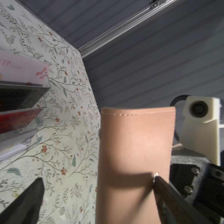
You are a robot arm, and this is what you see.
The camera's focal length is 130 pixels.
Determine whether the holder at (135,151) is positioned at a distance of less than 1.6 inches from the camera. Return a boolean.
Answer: False
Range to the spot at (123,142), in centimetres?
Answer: The camera is 7.3 centimetres from the spot at (123,142).
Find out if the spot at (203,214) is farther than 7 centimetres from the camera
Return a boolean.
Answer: True
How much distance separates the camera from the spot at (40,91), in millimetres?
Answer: Approximately 189 millimetres.
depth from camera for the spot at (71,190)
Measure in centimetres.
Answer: That's 30.3 centimetres.
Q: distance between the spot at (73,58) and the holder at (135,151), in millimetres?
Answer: roughly 581 millimetres
